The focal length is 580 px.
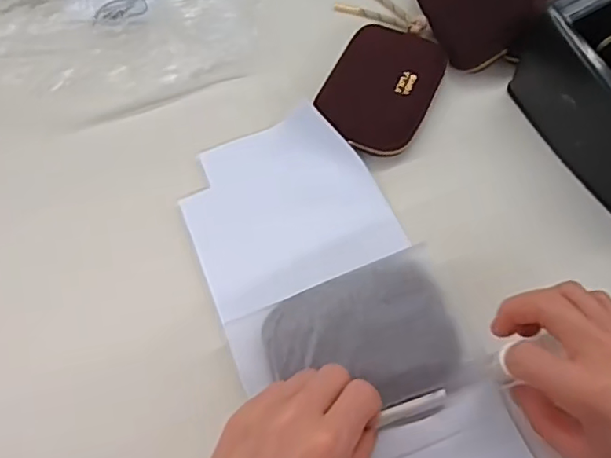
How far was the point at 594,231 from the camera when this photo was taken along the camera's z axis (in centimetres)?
39.7

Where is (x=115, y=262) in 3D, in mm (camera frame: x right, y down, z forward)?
(-140, 24, 439)

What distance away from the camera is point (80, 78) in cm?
50.3

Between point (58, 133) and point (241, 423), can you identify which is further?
point (58, 133)

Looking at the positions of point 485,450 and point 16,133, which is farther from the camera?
point 16,133

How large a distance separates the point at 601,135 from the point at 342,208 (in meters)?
0.182

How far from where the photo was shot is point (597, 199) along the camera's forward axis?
402mm

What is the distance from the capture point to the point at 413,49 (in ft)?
1.484

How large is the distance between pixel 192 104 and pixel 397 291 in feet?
0.778

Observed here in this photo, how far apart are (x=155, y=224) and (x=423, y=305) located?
0.210 meters

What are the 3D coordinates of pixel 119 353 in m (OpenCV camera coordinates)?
(-0.131, 0.087, 0.425)

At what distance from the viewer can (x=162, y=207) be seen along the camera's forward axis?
444mm

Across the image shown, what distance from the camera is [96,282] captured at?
17.26 inches

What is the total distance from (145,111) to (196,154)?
0.064 meters

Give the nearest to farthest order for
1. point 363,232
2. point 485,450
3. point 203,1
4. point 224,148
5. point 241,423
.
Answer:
1. point 241,423
2. point 485,450
3. point 363,232
4. point 224,148
5. point 203,1

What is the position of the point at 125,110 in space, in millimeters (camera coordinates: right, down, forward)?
(-149, -99, 484)

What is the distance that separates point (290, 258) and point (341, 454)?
0.509 ft

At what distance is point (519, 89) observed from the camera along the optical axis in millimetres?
436

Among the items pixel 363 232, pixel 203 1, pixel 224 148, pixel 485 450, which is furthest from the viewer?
pixel 203 1

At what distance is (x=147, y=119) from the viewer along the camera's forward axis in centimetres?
47.7

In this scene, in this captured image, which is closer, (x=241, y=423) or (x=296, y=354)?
(x=241, y=423)

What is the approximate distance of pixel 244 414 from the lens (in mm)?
311

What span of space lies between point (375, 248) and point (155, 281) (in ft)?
0.534
